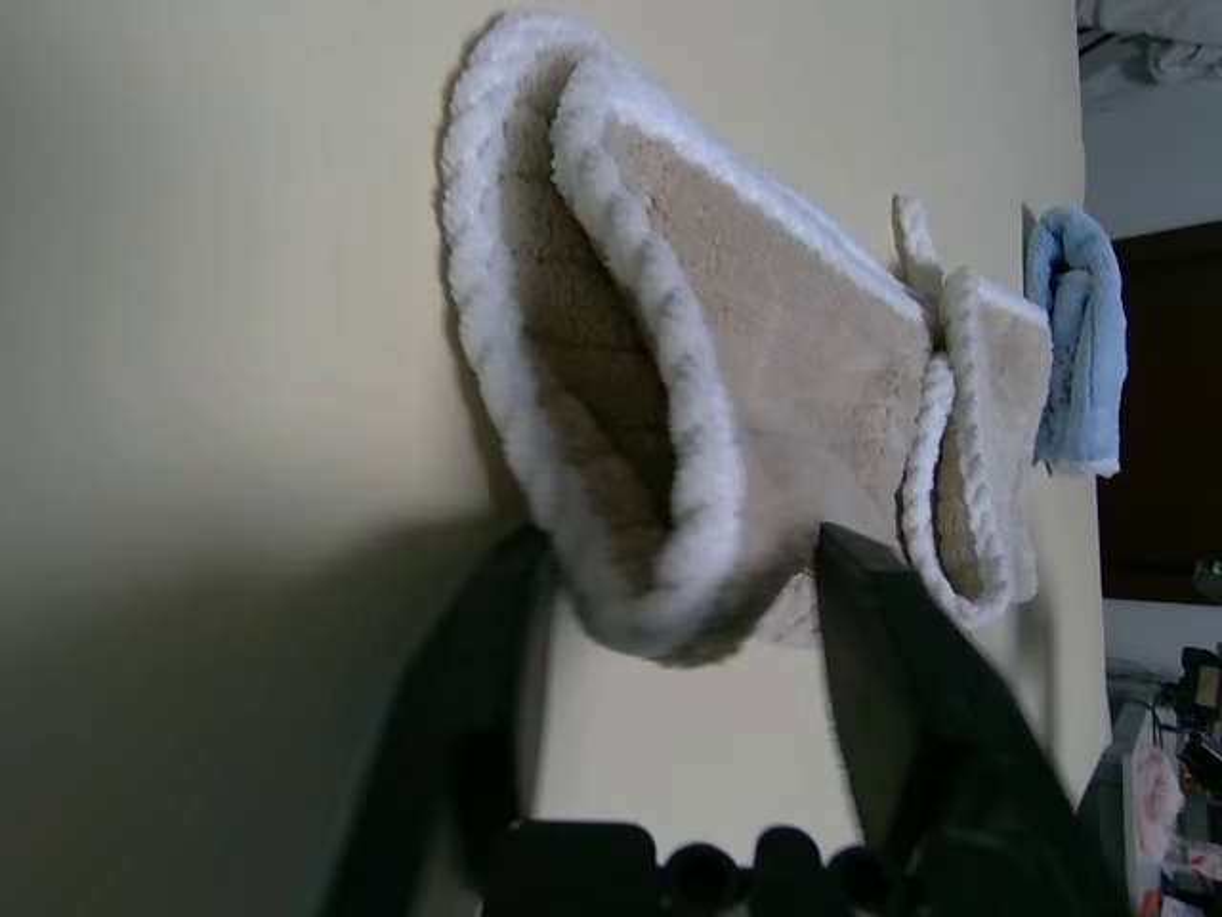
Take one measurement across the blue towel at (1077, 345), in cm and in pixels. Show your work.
Real size ≈ 14.4 cm
Endpoints: (1070, 206), (1085, 471)
Apparent size = √((1085 − 1070)² + (471 − 206)²) = 265 px
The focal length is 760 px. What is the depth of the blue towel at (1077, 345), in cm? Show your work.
Depth = focal length × real size / apparent size = 760 × 14.4 / 265 = 41.3 cm
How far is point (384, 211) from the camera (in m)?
0.115
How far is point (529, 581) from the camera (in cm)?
9.7
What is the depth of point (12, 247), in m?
0.080
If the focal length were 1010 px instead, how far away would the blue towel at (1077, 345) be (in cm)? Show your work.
Depth = focal length × real size / apparent size = 1010 × 14.4 / 265 = 54.9 cm
